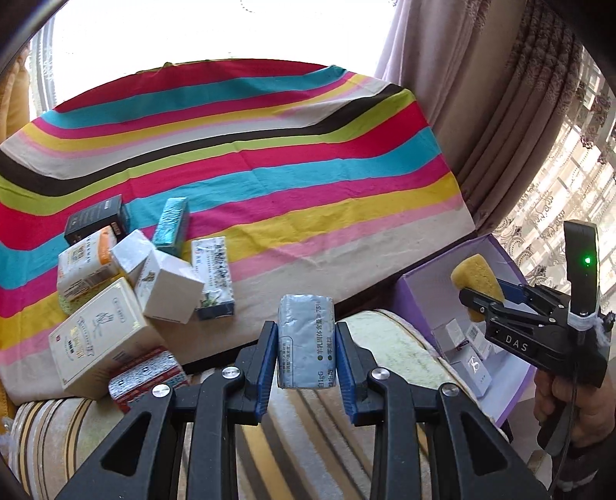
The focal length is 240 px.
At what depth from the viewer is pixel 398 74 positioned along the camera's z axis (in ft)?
1.27

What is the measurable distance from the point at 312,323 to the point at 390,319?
5.30 inches

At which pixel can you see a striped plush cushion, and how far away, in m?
[300,431], 0.111 m

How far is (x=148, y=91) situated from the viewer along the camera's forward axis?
349mm

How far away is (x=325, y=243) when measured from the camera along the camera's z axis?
267 mm

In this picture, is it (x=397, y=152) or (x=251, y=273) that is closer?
(x=251, y=273)

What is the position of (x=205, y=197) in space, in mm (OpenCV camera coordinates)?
(-126, -88, 277)

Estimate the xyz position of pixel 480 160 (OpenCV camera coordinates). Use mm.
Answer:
(746, -445, 722)

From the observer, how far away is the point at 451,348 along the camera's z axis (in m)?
0.30

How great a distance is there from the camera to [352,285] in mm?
242

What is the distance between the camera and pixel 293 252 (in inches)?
9.84

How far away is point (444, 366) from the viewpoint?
0.510ft

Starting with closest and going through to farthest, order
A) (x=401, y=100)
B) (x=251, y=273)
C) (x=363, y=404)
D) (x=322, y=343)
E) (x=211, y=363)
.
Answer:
(x=363, y=404)
(x=322, y=343)
(x=211, y=363)
(x=251, y=273)
(x=401, y=100)

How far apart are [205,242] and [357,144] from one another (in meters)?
0.39

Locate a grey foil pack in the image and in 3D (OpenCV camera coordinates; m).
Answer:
(306, 339), at (0.001, 0.032, 0.103)

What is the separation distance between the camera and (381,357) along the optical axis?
0.512 ft

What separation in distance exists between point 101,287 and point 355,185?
0.36 metres

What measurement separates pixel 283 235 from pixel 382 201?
0.18 m

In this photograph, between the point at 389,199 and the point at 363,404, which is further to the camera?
the point at 389,199
